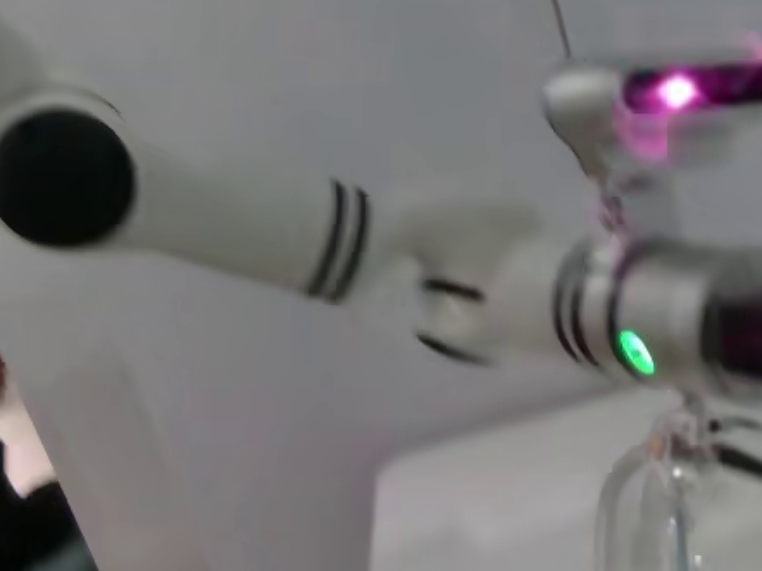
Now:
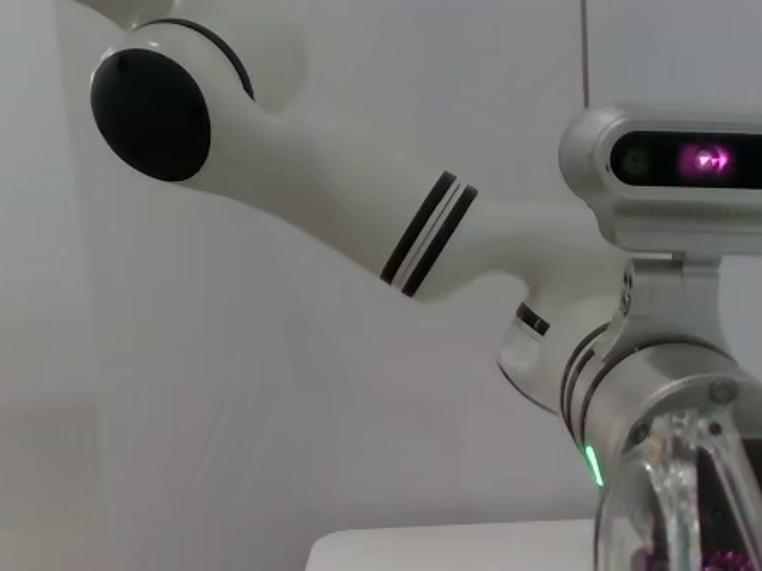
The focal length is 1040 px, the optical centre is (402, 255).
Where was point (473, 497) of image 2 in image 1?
[520, 389]
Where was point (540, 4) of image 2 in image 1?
out of view
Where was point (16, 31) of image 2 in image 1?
out of view
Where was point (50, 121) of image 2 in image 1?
hidden
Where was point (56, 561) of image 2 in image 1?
[152, 500]
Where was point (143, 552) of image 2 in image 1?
[219, 510]
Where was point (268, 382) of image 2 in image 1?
[292, 329]
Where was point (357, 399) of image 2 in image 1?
[383, 324]
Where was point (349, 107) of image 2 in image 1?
[298, 39]
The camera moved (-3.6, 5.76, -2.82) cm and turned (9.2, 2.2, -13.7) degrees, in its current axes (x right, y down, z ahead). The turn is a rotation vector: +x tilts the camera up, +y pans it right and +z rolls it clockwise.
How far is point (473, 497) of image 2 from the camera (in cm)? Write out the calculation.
Same point in image 1: (520, 389)
Lens distortion: small
With the camera's turn undone = (520, 389) rotated by (-9.2, -2.2, 13.7) degrees = (427, 582)
Shift in y = 582 − 497 = 85 px
Pixels from centre = 582 − 255 = 327 px
Depth = (focal length × move down − pixels from centre × move ahead) ÷ shift = (1040 × 5.76 − 327 × (-2.82)) ÷ 85 = (5990.4 − (-922.14)) ÷ 85 = 6912.54 ÷ 85 = 81.3 cm
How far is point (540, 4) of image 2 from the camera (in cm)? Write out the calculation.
Same point in image 1: out of view, so can't triangulate
Estimated depth ≈ 73.2 cm
